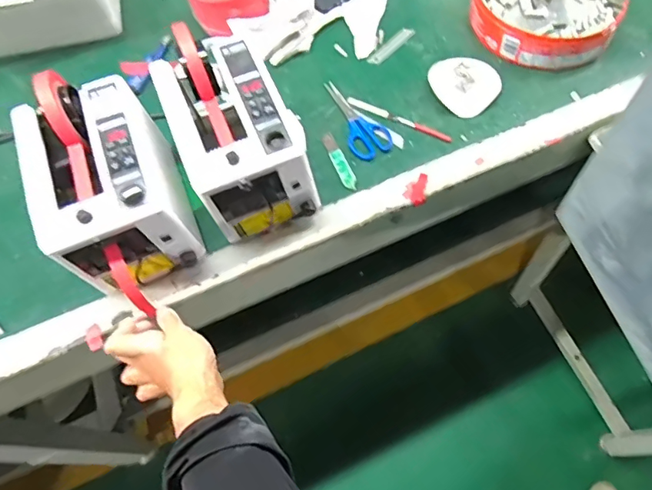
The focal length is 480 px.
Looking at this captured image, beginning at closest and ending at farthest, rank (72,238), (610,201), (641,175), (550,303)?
(641,175) < (610,201) < (72,238) < (550,303)

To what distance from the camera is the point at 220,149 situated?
0.579m

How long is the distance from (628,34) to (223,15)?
0.646m

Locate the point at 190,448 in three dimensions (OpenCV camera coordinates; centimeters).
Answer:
(-10.4, 16.2, 40.5)

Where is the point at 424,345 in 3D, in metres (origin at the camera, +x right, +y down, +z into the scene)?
(0.278, 0.277, 1.309)

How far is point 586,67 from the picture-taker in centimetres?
71.1

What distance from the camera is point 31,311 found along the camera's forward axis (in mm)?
687

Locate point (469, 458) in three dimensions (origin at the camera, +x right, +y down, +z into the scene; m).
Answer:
(0.391, 0.575, 1.270)

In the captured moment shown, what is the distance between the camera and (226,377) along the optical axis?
3.923 ft

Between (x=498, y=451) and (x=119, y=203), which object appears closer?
(x=119, y=203)

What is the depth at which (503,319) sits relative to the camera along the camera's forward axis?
1244mm

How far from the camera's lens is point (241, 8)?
78.2 cm

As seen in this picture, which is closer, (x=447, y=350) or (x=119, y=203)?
(x=119, y=203)

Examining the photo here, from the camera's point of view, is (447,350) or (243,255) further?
(447,350)

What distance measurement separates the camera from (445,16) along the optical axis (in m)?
0.799

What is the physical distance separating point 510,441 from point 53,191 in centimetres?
119.1

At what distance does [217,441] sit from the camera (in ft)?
1.313

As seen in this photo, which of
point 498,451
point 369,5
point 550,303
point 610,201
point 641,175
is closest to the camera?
point 641,175

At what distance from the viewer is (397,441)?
50.73 inches

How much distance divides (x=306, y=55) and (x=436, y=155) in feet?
0.905

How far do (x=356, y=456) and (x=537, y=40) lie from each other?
1063 millimetres

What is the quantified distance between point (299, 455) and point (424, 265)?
56.7 cm

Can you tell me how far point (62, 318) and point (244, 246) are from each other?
0.241 meters
